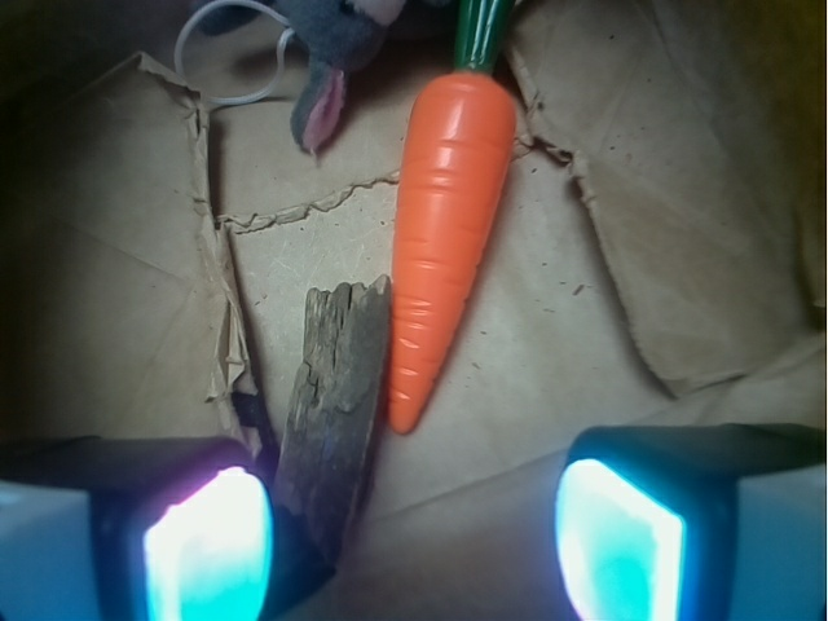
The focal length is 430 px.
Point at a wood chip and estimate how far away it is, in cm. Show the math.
Position in the image: (337, 409)
Edge pixels: (311, 538), (355, 283)
Size in the image = sqrt((355 - 311)^2 + (538 - 283)^2) = 259 px
True size: about 6.6 cm
Depth = focal length * true size / size in the image = 430 * 6.6 / 259 = 11.0 cm
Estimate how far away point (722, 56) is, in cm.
11.8
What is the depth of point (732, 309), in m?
0.111
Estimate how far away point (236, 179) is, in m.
0.131
